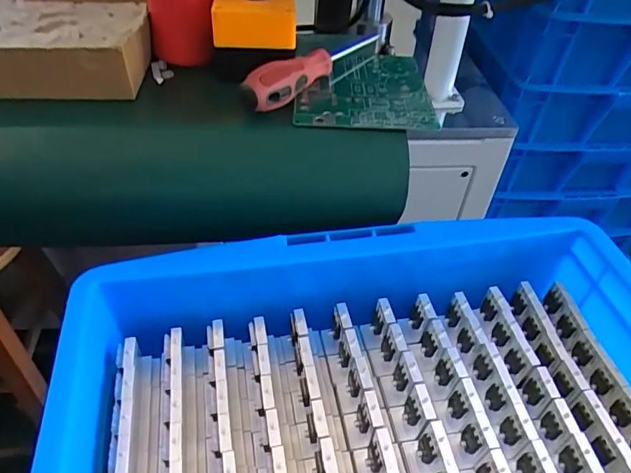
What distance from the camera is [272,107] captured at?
403mm

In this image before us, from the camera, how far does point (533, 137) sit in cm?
84.5

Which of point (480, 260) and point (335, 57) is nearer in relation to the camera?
point (480, 260)

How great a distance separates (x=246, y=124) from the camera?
405mm

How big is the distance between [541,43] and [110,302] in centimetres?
71.0

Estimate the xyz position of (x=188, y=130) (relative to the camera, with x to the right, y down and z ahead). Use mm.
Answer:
(-106, -88, 408)

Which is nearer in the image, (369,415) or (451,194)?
(369,415)

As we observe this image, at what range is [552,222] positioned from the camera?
412 mm

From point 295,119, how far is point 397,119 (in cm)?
8.7

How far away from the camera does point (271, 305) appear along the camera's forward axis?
0.390m

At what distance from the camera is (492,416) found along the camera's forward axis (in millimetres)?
358

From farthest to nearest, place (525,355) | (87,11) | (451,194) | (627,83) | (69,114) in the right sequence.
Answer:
1. (627,83)
2. (451,194)
3. (87,11)
4. (69,114)
5. (525,355)

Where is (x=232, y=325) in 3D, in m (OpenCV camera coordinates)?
(-0.066, 0.071, 0.390)

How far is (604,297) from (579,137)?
0.557 metres

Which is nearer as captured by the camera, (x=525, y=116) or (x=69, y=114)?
(x=69, y=114)

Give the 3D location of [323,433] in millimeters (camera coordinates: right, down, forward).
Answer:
(5, 127, 315)

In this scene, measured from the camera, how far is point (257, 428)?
0.352m

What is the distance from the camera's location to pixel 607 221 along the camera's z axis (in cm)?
100.2

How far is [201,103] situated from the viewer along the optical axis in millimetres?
448

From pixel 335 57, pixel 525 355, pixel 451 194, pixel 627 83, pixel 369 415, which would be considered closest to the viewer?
pixel 369 415

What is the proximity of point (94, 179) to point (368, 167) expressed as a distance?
225mm

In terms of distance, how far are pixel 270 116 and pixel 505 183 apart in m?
0.636

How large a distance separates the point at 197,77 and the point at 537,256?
0.352 metres
